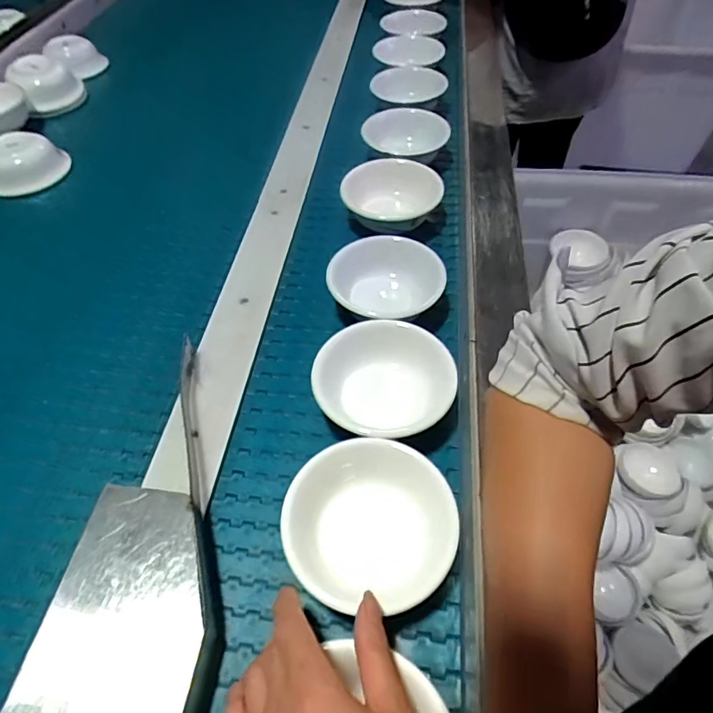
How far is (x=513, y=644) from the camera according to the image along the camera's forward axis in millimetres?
255

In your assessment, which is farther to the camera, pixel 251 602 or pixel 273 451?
pixel 273 451

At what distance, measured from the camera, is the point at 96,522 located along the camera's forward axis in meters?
0.330

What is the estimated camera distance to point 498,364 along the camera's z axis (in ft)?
1.103

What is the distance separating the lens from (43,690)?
273 millimetres

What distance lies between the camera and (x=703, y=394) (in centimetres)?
24.1

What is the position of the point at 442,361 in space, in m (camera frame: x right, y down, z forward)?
(0.071, 0.004, 0.405)

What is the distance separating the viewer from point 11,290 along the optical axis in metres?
0.525

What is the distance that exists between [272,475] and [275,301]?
19.6 centimetres

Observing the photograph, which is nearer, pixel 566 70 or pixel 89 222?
pixel 89 222

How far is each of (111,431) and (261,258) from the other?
232 millimetres

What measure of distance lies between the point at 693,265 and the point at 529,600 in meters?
0.190

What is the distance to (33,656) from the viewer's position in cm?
28.4

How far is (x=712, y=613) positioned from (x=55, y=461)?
1230 millimetres

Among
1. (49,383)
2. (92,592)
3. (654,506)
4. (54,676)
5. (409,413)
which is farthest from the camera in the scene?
(654,506)

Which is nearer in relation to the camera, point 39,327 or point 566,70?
point 39,327

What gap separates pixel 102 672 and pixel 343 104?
27.84 inches

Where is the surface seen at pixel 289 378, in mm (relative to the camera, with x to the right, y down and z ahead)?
(-62, 21, 446)

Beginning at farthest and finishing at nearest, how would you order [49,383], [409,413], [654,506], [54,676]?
[654,506], [49,383], [409,413], [54,676]

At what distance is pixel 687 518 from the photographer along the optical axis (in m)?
0.958

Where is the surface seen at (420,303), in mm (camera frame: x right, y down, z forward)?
(62, -51, 470)

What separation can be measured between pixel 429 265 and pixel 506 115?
845 millimetres

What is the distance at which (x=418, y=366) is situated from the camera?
403 millimetres
